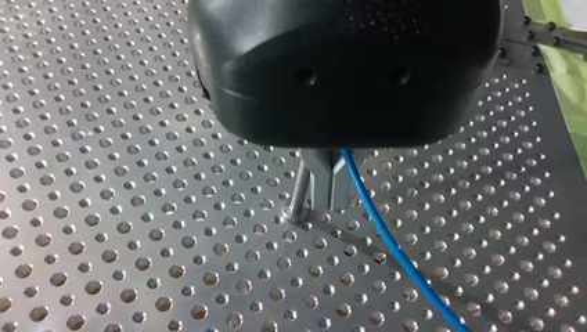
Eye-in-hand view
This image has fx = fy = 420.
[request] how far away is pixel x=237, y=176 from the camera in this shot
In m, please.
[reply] 0.295 m.
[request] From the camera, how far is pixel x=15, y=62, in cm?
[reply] 33.0 cm.
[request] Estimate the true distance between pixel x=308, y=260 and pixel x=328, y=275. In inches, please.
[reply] 0.6 in.
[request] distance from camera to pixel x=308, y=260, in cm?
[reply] 26.4 cm.
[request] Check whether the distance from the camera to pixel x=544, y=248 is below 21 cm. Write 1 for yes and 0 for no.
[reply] 0
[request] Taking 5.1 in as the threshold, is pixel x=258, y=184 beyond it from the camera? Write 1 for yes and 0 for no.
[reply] 1
